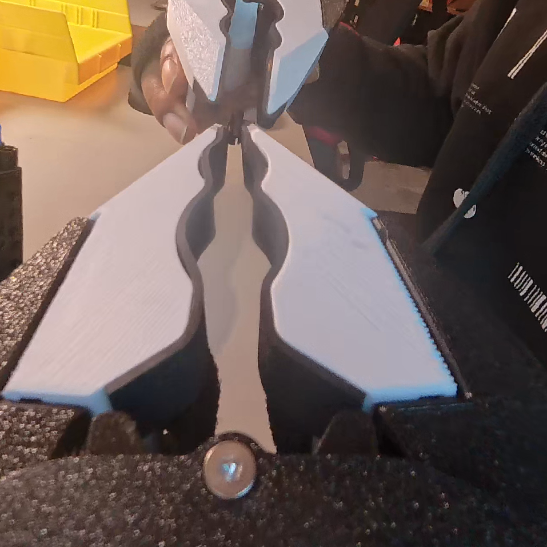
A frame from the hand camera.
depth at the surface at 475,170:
0.271 metres
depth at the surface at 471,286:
0.251 metres
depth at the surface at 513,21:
0.267 metres
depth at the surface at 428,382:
0.072 metres
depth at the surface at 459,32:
0.343 metres
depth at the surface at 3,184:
0.175 metres
